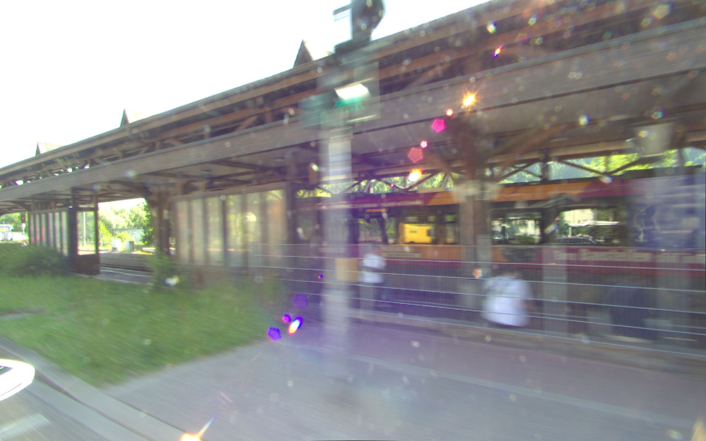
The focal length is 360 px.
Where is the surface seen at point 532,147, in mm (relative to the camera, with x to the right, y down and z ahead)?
(2902, -1234, 5848)

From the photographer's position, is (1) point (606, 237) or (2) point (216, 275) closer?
(2) point (216, 275)

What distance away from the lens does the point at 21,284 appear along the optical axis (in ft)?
28.6

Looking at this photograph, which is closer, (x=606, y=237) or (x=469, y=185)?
(x=469, y=185)

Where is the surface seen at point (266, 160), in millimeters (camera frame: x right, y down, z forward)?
(-1895, -1391, 7817)

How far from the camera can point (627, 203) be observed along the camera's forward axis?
11.3m

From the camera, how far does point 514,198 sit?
42.8ft

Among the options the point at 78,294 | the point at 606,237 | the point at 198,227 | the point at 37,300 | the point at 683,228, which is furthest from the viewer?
the point at 606,237

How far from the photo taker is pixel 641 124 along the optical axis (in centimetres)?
535

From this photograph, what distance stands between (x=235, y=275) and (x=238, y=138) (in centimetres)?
276

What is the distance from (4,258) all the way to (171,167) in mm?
8073

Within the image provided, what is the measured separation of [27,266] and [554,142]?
14132 mm

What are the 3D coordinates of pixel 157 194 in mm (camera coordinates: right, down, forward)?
(-6253, -1011, 11533)

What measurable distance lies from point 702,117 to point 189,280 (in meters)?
9.08

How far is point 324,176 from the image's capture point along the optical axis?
9888 millimetres

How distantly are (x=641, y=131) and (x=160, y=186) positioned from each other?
12.2 metres

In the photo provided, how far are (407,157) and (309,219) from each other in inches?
100

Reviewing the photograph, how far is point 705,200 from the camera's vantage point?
3.51 meters

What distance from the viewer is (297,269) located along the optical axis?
6.78 metres

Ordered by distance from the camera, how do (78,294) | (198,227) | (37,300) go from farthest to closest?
(198,227)
(78,294)
(37,300)

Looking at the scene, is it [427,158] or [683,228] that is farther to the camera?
[427,158]

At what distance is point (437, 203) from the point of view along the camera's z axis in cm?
1461

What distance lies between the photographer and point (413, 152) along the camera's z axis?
696 centimetres
